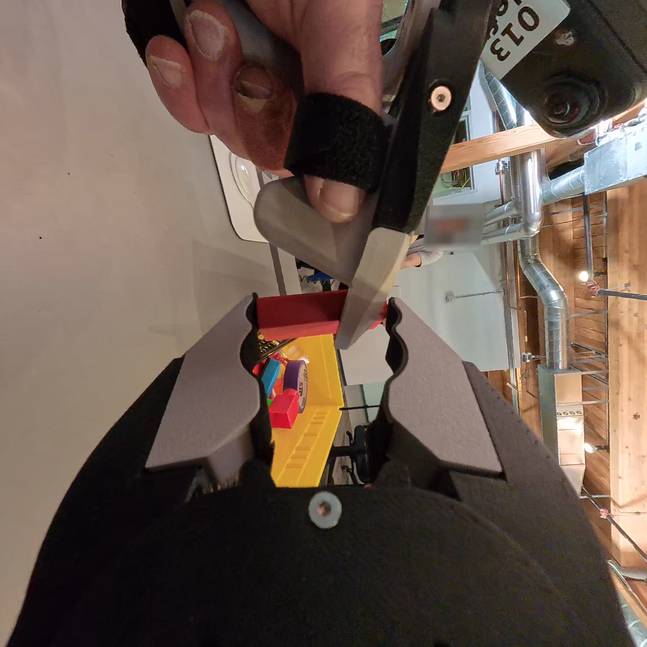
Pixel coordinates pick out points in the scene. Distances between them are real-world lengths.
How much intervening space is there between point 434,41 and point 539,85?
0.087 metres

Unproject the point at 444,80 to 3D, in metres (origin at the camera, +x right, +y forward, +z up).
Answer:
(0.034, 0.076, 0.068)

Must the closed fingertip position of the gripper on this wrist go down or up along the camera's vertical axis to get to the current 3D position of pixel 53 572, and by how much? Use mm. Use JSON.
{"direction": "down", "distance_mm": 56}

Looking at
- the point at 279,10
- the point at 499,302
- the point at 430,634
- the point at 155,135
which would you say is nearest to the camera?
the point at 430,634

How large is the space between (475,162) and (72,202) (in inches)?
123.86

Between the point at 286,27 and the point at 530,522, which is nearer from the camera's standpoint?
the point at 530,522

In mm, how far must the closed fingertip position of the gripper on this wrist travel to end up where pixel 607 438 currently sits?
5024

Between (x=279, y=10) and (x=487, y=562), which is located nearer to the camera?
(x=487, y=562)

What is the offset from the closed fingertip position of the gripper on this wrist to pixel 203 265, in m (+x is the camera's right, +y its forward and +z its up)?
(-0.154, 0.195, 0.059)

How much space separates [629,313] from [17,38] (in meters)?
3.864

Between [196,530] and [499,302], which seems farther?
[499,302]

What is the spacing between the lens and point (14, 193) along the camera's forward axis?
0.552 feet

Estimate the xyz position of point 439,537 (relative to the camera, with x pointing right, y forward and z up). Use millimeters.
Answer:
(20, 46, -36)

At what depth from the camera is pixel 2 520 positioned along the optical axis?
5.59 inches

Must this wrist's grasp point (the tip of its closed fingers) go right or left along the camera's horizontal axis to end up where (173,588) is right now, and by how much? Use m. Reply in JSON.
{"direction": "left", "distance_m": 0.023}

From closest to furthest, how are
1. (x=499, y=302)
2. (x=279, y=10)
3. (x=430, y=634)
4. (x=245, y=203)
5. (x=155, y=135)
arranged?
(x=430, y=634), (x=279, y=10), (x=155, y=135), (x=245, y=203), (x=499, y=302)

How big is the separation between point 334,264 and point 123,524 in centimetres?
9.0

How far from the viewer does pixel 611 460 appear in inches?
113.23

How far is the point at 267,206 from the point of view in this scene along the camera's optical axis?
0.328 feet

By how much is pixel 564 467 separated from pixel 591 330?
5.588ft

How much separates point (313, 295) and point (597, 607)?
112 mm

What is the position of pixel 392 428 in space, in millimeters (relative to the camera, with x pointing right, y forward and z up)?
(18, 70, -27)

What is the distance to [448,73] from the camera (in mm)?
76

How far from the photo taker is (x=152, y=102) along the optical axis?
0.300 m

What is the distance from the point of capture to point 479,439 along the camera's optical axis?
66mm

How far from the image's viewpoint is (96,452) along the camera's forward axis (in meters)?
0.063

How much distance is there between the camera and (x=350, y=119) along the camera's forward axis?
0.264 ft
